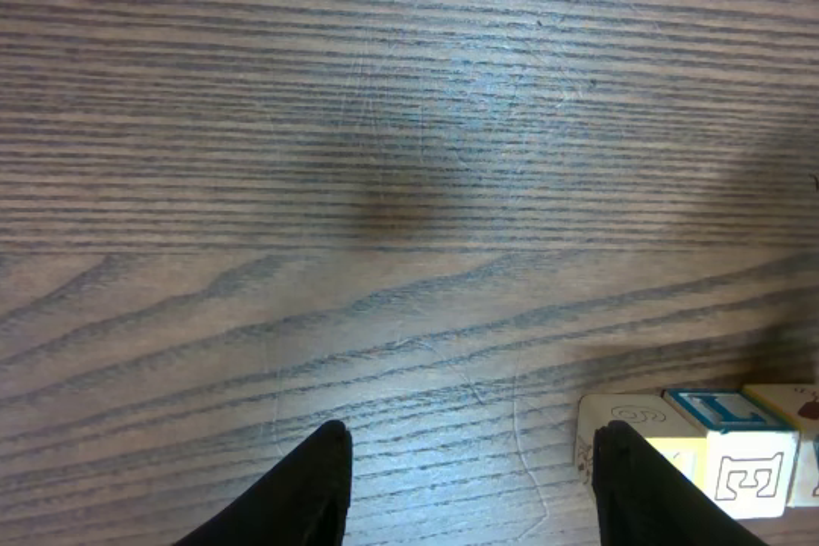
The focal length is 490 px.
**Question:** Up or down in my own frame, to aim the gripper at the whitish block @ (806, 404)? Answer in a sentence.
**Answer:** Go down.

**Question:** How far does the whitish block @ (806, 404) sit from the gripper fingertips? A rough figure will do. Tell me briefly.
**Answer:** 13 centimetres from the fingertips.

